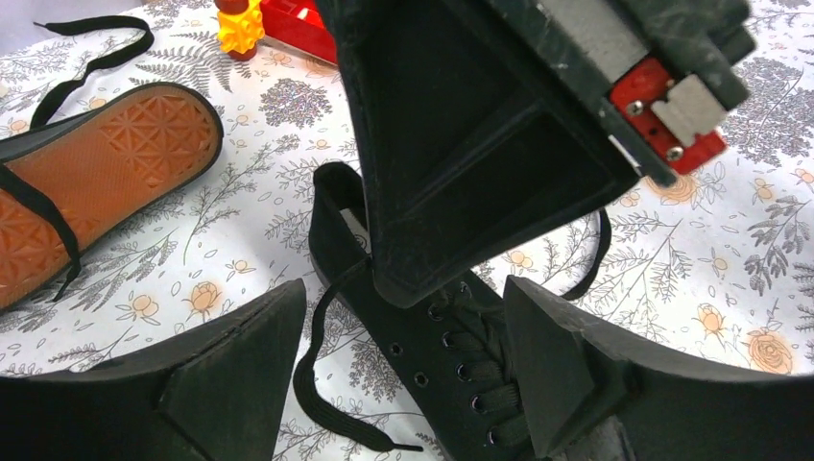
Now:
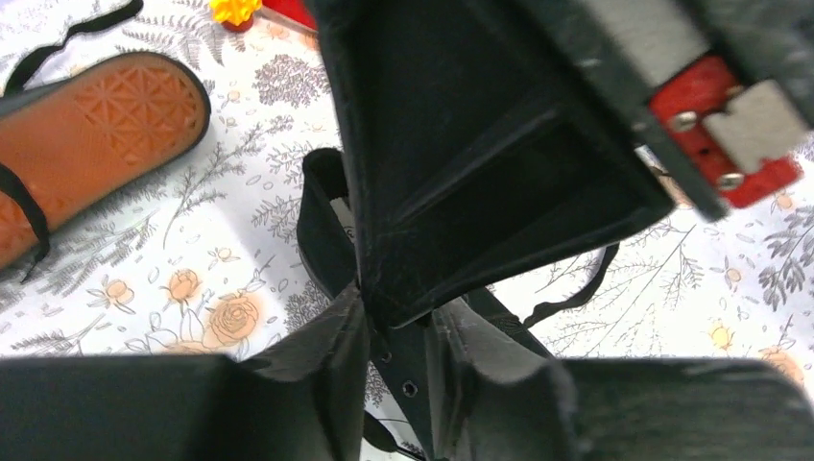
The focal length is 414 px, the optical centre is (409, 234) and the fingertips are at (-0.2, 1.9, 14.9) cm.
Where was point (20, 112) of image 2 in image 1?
[53, 142]
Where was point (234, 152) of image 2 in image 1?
[245, 171]
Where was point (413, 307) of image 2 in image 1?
[421, 286]
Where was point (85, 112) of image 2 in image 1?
[111, 140]
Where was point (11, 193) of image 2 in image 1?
[46, 217]
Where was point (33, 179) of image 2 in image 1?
[65, 203]
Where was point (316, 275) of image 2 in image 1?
[328, 279]
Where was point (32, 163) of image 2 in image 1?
[64, 189]
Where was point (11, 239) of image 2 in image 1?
[45, 260]
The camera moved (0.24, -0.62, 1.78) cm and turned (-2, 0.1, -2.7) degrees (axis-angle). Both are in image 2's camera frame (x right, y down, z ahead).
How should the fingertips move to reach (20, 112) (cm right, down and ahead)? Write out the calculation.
Same point in image 1: (53, 142)
Lens distortion: small
With the camera's turn undone = (53, 142) rotated by (2, -0.1, 2.7) degrees = (54, 110)
Parallax in x = 54 - 20 = 34 px
Pixels from centre = 54 - 409 = -355 px
Depth = (focal length * move right - pixels from centre * move ahead) / parallax = (414 * 0.24 - (-355) * 1.78) / 34 = (99.36 - (-631.9)) / 34 = 731.26 / 34 = 21.5 cm
Right of the camera ~ -20.4 cm
Down from the camera ~ -6.4 cm
From the fingertips = (right, down, depth) - fingertips = (-20.4, -6.4, 21.5) - (-0.2, 1.9, 14.9) = (-20.2, -8.3, 6.6) cm
Is that point where the fingertips would close? no
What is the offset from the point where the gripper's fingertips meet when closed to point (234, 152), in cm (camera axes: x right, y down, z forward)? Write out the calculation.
Same point in image 1: (245, 171)
Lens distortion: small
With the camera's turn undone = (245, 171) rotated by (2, -0.1, 2.7) degrees = (247, 148)
Parallax in x = 247 - 234 = 13 px
Pixels from centre = 247 - 409 = -162 px
Depth = (focal length * move right - pixels from centre * move ahead) / parallax = (414 * 0.24 - (-162) * 1.78) / 13 = (99.36 - (-288.36)) / 13 = 387.72 / 13 = 29.8 cm
Right of the camera = (x - centre x) * depth / focal length = (234 - 409) * 29.8 / 414 = -12.6 cm
Down from the camera = (y - centre y) * depth / focal length = (152 - 234) * 29.8 / 414 = -5.9 cm
From the fingertips = (right, down, depth) - fingertips = (-12.6, -5.9, 29.8) - (-0.2, 1.9, 14.9) = (-12.4, -7.8, 14.9) cm
Is that point where the fingertips would close? no
